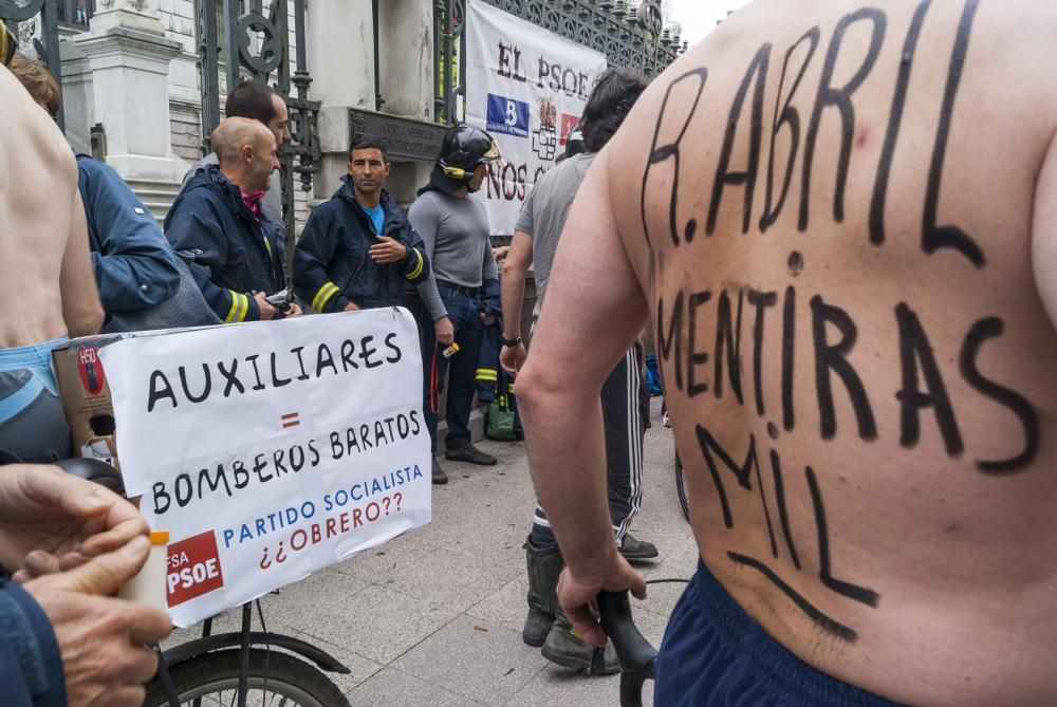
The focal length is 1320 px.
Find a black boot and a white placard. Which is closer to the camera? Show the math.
Black boot: pixel (541, 592), depth: about 413.6 cm
White placard: pixel (271, 448), depth: about 296.4 cm
Compare the depths: 296.4 < 413.6
Answer: white placard
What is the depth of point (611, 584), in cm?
264.6
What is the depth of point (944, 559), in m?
2.061
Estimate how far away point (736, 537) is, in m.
2.332
